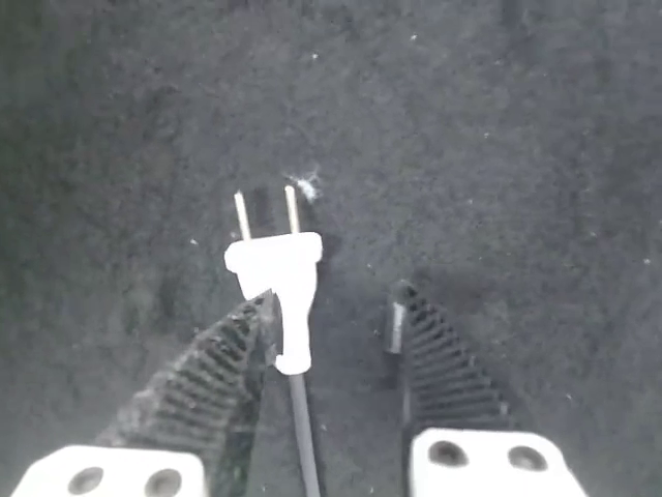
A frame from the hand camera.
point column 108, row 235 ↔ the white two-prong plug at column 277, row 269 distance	0.046 meters
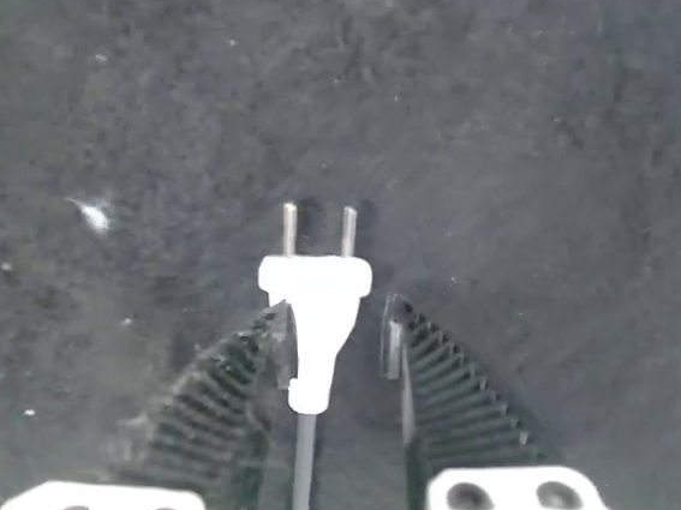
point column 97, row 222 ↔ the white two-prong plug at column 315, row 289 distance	0.049 meters
